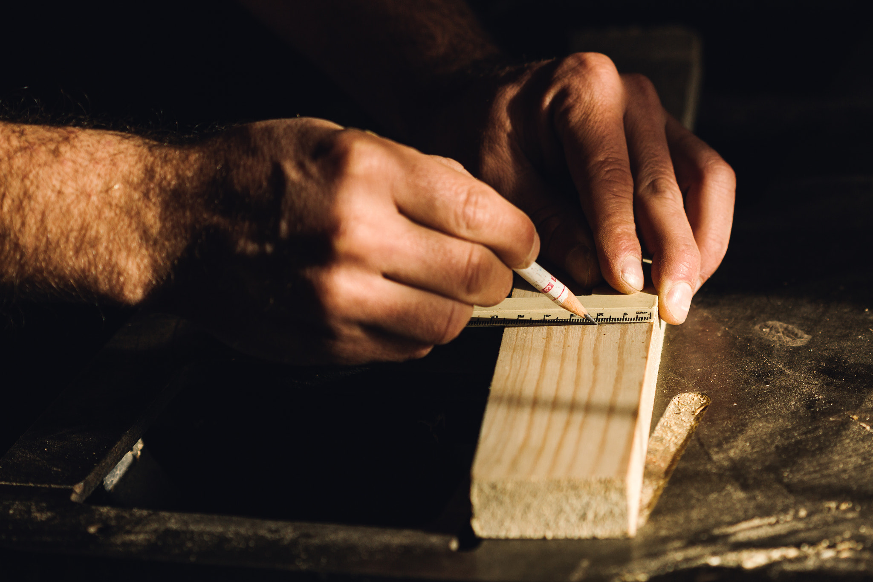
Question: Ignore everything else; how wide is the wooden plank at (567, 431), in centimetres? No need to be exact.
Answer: 6cm.

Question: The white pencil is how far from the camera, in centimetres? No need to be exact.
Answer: 33cm.

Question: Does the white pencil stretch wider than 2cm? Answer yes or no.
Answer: No.

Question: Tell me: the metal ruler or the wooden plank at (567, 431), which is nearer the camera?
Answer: The wooden plank.

